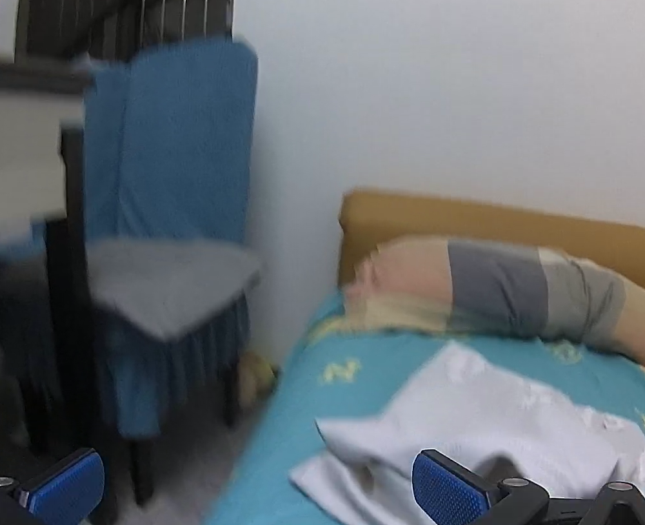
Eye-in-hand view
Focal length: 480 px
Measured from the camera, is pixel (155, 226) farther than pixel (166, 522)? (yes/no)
yes

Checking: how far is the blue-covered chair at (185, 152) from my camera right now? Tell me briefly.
103.0 centimetres.

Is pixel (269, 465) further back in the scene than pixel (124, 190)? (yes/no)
no

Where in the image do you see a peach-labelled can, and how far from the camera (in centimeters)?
I can't see the peach-labelled can here.

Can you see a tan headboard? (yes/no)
yes

